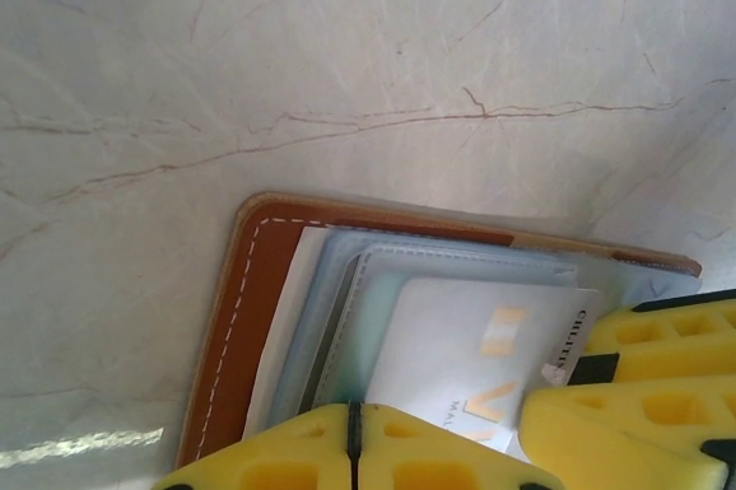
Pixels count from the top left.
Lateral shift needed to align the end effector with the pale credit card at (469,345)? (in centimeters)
Probably 2.2 cm to the right.
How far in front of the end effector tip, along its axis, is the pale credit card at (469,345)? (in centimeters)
1.1 cm more.
